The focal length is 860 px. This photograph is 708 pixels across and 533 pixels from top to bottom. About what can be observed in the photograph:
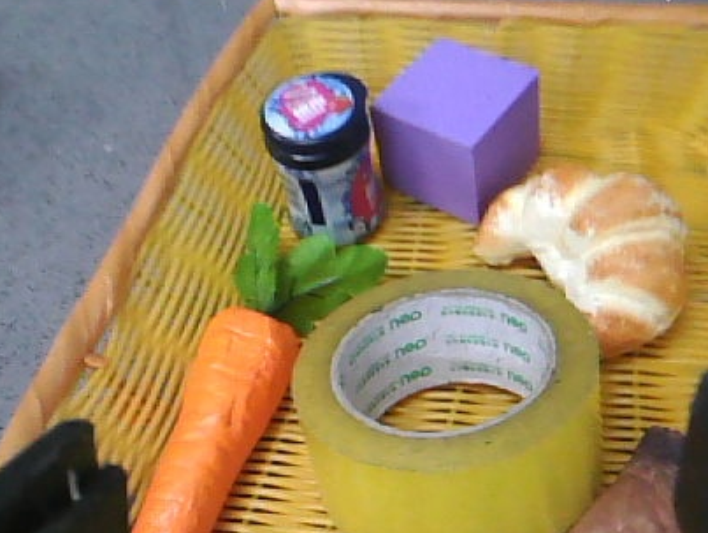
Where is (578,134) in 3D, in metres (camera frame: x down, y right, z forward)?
(-0.073, 0.125, 0.474)

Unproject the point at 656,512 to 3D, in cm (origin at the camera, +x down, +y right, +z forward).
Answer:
(8.4, 10.3, 29.8)

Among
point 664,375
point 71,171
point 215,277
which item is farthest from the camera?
point 71,171

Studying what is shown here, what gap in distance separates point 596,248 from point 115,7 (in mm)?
421

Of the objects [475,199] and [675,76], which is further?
[675,76]

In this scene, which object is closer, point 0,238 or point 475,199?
point 475,199

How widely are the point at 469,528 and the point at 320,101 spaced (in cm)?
19.8

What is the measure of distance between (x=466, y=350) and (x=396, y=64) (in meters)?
0.185

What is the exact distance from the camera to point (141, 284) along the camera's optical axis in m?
0.374

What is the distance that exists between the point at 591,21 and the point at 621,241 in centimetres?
14.9

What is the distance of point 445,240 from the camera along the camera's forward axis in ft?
1.439

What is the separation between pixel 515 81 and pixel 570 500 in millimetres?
205

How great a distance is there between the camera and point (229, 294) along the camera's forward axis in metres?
0.409

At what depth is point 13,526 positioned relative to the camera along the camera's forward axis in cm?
9.1

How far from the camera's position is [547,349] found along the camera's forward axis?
323 millimetres

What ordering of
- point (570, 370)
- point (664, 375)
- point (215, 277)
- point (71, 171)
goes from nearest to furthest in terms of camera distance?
1. point (570, 370)
2. point (664, 375)
3. point (215, 277)
4. point (71, 171)

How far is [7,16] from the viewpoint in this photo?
25.02 inches

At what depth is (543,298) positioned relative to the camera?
34.0 cm

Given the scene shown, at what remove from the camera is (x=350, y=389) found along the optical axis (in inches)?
13.21

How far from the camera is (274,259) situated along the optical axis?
384 millimetres

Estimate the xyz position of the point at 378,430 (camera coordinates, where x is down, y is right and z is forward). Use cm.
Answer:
(5.5, 0.8, 29.4)

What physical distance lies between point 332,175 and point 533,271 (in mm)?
110

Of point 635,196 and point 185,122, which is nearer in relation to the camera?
point 635,196
